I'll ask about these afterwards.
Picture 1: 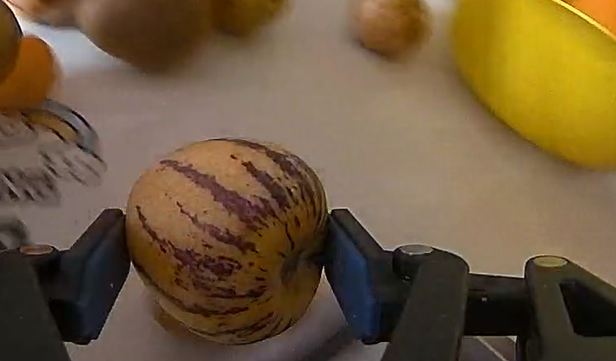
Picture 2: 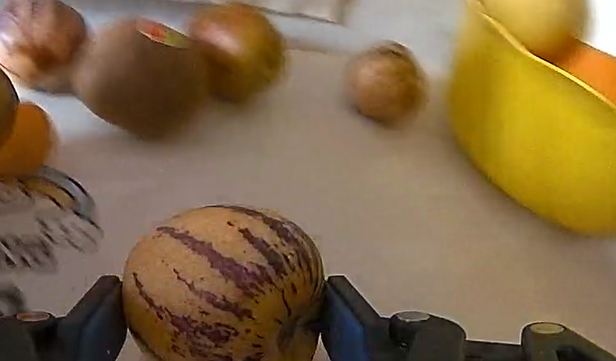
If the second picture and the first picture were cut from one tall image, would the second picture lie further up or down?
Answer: Up.
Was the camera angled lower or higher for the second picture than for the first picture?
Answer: Higher.
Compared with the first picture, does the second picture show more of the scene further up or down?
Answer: Up.
